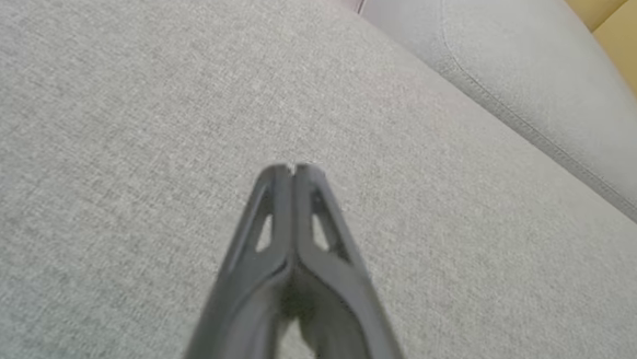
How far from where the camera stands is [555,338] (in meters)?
0.259

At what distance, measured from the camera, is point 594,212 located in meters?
0.419

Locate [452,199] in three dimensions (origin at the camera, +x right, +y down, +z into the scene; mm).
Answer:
(69, 10, 283)

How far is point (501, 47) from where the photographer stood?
69.5cm

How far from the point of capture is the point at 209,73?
9.01 inches

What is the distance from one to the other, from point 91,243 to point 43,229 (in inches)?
0.54

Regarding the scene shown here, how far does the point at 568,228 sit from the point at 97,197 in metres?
0.298

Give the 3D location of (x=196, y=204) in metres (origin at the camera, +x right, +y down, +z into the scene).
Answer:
(-0.042, 0.008, 0.182)

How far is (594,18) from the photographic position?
1.625 metres

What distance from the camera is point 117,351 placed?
141 mm

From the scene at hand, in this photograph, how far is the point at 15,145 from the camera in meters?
0.155

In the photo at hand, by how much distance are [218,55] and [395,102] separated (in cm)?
12.3

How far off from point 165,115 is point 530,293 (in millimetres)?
193

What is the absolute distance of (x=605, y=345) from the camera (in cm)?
28.3

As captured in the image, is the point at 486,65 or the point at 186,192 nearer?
the point at 186,192

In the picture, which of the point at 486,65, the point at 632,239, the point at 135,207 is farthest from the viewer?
the point at 486,65

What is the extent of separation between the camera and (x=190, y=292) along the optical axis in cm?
16.2

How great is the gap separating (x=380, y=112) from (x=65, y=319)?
8.08 inches

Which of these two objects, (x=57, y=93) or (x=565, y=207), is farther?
(x=565, y=207)

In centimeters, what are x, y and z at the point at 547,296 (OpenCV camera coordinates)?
(11.5, 5.8, 27.9)

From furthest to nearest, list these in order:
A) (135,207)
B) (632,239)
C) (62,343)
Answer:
(632,239)
(135,207)
(62,343)

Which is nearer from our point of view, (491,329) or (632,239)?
(491,329)

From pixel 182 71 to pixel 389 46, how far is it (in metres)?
0.222
